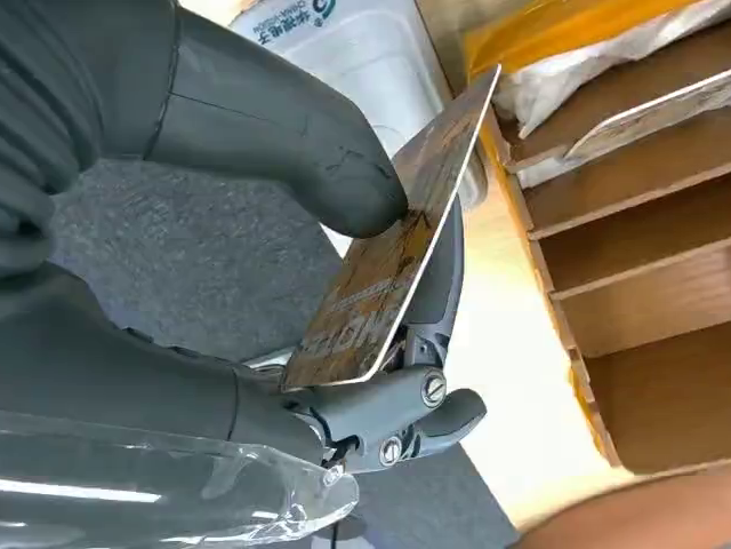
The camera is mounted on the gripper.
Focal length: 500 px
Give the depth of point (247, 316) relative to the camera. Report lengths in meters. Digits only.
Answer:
1.38
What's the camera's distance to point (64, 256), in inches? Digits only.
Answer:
50
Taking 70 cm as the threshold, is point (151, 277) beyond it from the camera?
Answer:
Yep.
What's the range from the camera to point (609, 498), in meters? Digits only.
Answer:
0.47
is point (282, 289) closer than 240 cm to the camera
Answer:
Yep.
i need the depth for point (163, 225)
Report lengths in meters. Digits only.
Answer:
1.19
